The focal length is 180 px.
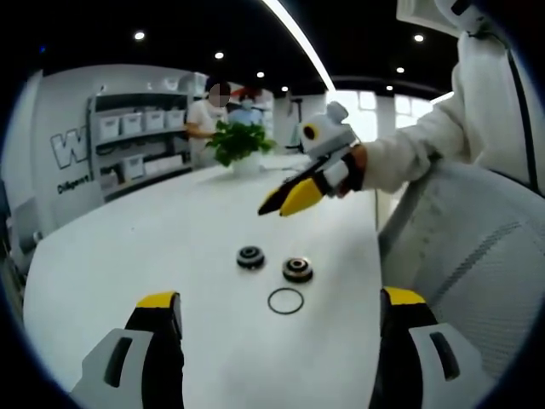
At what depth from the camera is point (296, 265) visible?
24.5cm

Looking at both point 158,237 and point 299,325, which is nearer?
point 299,325

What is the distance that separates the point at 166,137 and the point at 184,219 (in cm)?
269.0

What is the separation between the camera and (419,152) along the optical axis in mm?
224

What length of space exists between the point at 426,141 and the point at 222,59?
4.237m

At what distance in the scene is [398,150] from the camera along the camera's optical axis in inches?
9.35

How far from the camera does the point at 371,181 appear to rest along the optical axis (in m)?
0.265

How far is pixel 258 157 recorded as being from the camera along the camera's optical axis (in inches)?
36.85

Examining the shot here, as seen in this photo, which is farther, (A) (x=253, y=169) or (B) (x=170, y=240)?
(A) (x=253, y=169)

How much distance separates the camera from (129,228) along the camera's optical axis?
0.393 metres

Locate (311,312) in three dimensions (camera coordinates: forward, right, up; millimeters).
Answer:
(186, 40, -121)

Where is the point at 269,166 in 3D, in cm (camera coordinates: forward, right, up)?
(116.1, -5.1, 27.7)

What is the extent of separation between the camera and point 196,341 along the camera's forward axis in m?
0.143

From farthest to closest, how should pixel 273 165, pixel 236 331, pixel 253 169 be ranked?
pixel 273 165, pixel 253 169, pixel 236 331

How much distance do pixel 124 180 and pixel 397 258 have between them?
254.2 centimetres

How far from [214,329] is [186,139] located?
3.201 m

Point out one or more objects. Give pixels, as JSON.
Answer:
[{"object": "ring", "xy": [285, 290]}]

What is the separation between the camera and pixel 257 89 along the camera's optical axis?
12.921 feet
